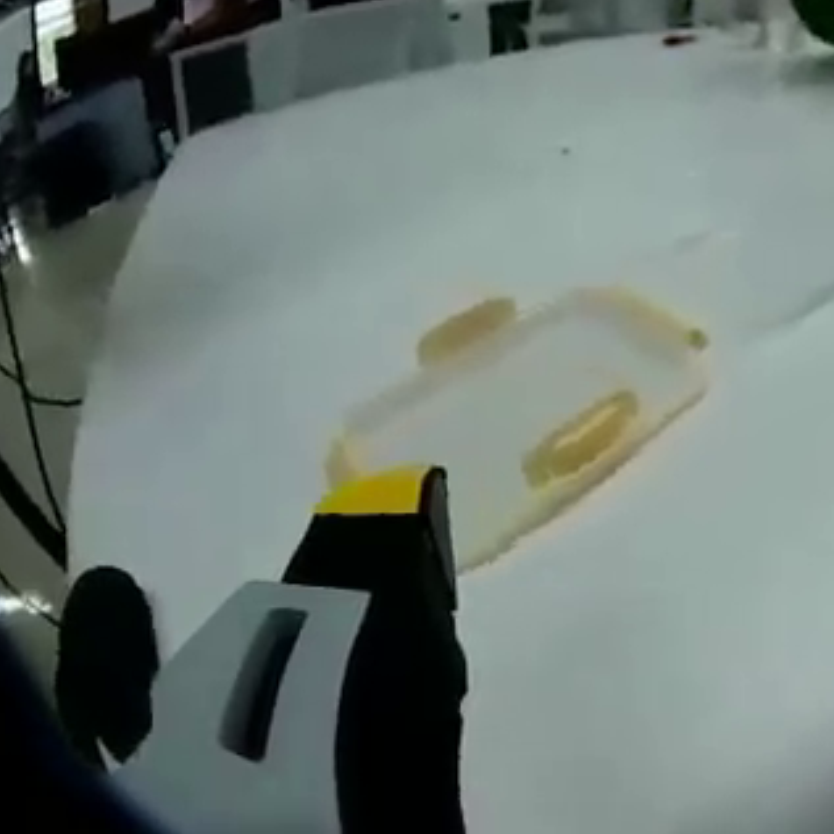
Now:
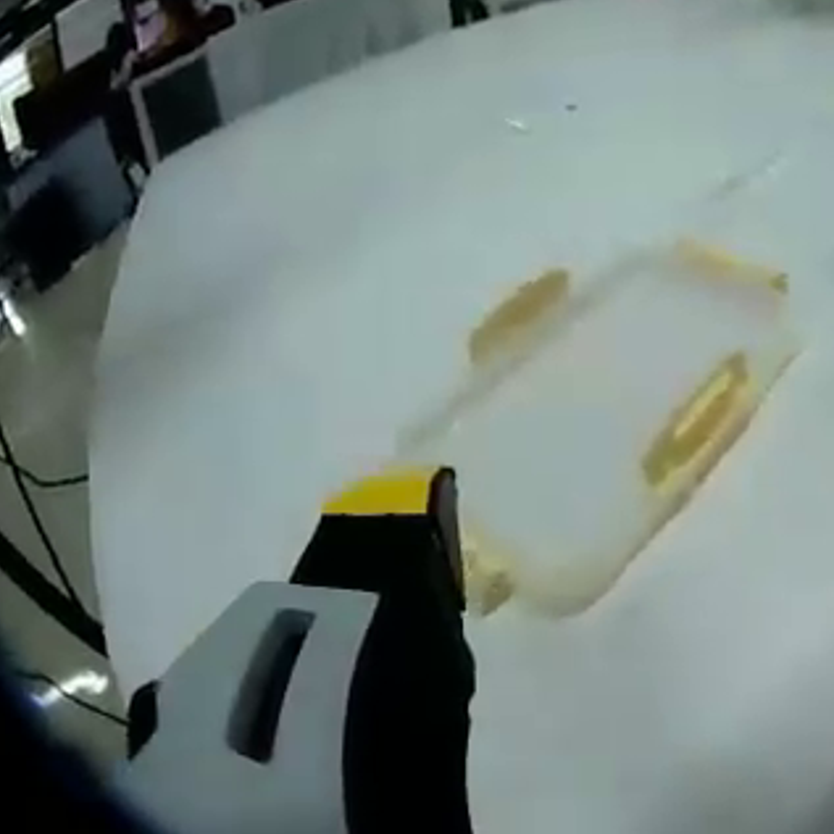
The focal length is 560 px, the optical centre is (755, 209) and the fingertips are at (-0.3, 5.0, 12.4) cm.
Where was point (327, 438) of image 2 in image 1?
[297, 417]
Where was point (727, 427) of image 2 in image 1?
[614, 452]
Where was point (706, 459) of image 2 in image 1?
[589, 475]
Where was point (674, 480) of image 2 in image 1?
[555, 487]
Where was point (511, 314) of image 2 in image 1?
[457, 330]
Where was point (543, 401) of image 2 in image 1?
[471, 407]
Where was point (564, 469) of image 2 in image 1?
[474, 464]
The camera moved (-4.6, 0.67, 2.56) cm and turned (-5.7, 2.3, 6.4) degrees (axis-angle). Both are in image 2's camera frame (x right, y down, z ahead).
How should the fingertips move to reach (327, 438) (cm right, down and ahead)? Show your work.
In image 1: (297, 417)
Lens distortion: too large to triangulate
Depth ≈ 17.9 cm
Right of the camera ≈ -19.1 cm
Down from the camera ≈ 10.2 cm
Offset = (right, down, depth) - fingertips = (-19.1, 10.2, 17.9) - (-0.3, 5.0, 12.4) = (-18.8, 5.2, 5.5) cm
Between the fingers? no
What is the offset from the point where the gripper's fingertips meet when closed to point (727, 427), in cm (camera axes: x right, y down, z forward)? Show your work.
In image 1: (614, 452)
Lens distortion: too large to triangulate
Depth ≈ 18.8 cm
Right of the camera ≈ -1.0 cm
Down from the camera ≈ 7.7 cm
Offset = (right, down, depth) - fingertips = (-1.0, 7.7, 18.8) - (-0.3, 5.0, 12.4) = (-0.7, 2.7, 6.4) cm
Between the fingers? no
